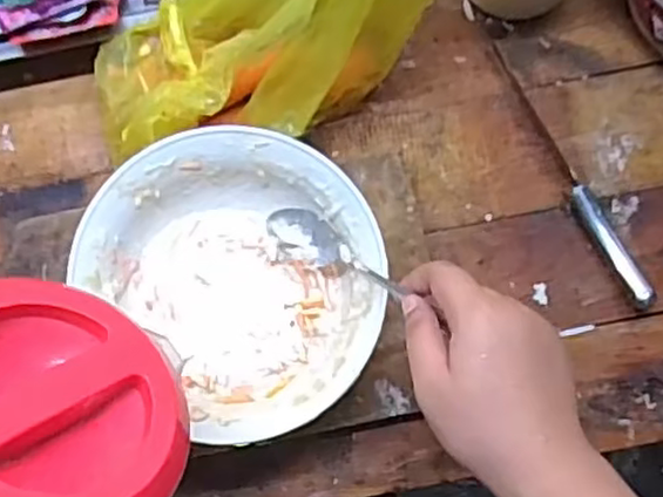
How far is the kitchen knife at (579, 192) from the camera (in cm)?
53.1
